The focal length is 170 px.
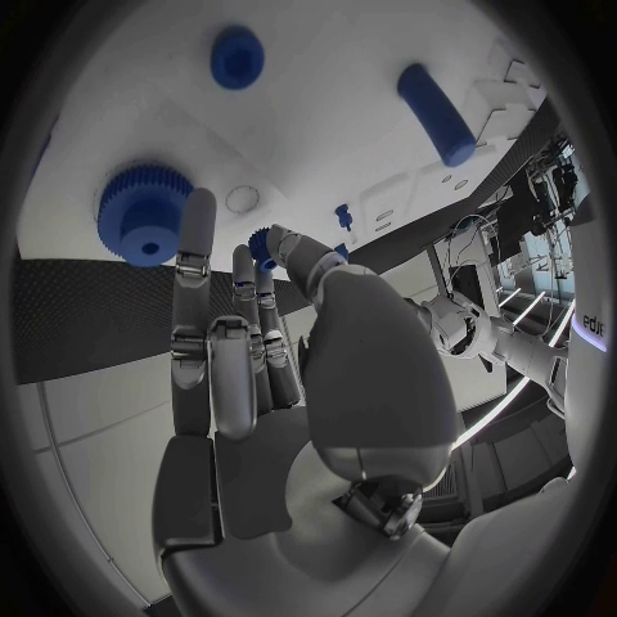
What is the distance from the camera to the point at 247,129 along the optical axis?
2.41 inches

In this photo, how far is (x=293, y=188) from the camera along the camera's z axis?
0.378ft

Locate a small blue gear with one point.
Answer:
[264,244]

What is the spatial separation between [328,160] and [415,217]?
0.799 feet

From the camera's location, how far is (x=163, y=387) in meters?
0.840

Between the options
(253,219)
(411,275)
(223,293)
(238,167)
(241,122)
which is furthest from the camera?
(411,275)

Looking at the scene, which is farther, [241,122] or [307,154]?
[307,154]

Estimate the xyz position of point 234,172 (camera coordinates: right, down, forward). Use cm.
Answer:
(-3.9, -6.1, 8.2)

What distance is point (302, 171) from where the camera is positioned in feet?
0.337

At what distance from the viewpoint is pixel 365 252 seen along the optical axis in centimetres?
39.8

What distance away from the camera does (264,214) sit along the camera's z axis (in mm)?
130

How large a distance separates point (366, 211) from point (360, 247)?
0.159 m

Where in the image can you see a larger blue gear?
(142, 212)

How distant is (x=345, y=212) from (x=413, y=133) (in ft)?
0.291

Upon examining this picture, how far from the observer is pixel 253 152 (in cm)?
7.5

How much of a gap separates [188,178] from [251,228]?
0.072 meters

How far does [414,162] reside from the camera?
0.394ft

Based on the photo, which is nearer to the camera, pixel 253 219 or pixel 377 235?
pixel 253 219

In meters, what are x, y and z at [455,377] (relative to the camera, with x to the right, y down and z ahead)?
(1.334, 0.487, 1.120)
